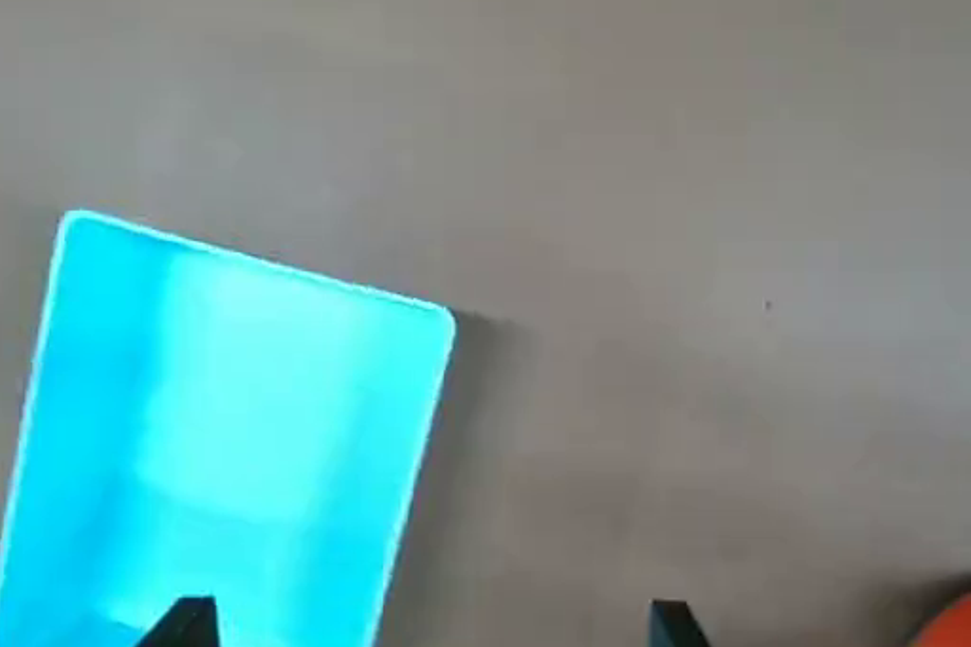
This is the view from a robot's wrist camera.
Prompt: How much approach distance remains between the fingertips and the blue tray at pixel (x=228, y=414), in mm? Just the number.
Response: 384

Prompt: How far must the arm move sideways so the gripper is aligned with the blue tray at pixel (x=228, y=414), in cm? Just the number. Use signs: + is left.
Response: +18.2

